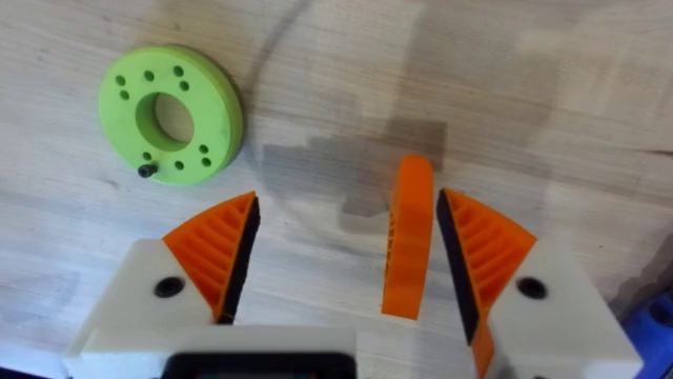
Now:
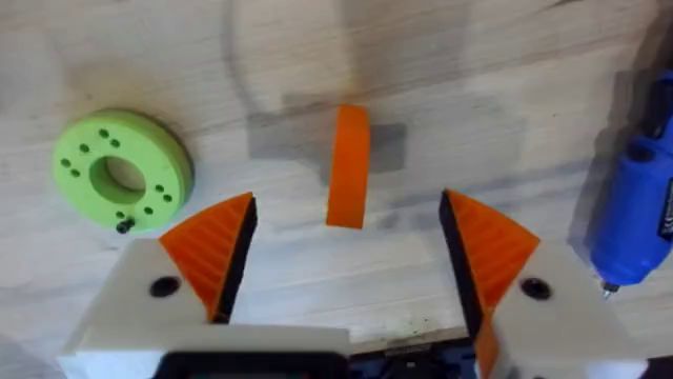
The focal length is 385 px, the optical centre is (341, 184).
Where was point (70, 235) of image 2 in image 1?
[76, 150]
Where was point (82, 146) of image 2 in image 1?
[148, 73]
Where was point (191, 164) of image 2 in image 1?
[243, 139]
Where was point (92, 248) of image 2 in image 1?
[90, 173]
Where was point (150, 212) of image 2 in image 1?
[181, 167]
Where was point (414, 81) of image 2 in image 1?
[496, 160]
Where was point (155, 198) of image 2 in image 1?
[193, 156]
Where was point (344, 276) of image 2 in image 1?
[331, 308]
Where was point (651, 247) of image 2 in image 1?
out of view
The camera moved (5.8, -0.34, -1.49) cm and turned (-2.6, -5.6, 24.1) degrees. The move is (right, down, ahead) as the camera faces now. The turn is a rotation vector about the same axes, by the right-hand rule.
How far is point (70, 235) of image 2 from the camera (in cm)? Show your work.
Same point in image 1: (76, 150)
Lens distortion: small
Without the rotation = (76, 150) rotated by (2.6, 5.6, -24.1) degrees = (133, 233)
Parallax in x = 133 - 70 = 63 px
Pixels from centre = 133 - 341 = -208 px
Depth = (focal length * move right - pixels from centre * move ahead) / parallax = (385 * 5.8 - (-208) * (-1.49)) / 63 = (2233 - 309.92) / 63 = 1923.08 / 63 = 30.5 cm
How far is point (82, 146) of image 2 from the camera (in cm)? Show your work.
Same point in image 1: (148, 73)
Lens distortion: small
Without the rotation = (148, 73) rotated by (2.6, 5.6, -24.1) degrees = (160, 138)
Parallax in x = 160 - 82 = 78 px
Pixels from centre = 160 - 341 = -181 px
Depth = (focal length * move right - pixels from centre * move ahead) / parallax = (385 * 5.8 - (-181) * (-1.49)) / 78 = (2233 - 269.69) / 78 = 1963.31 / 78 = 25.2 cm
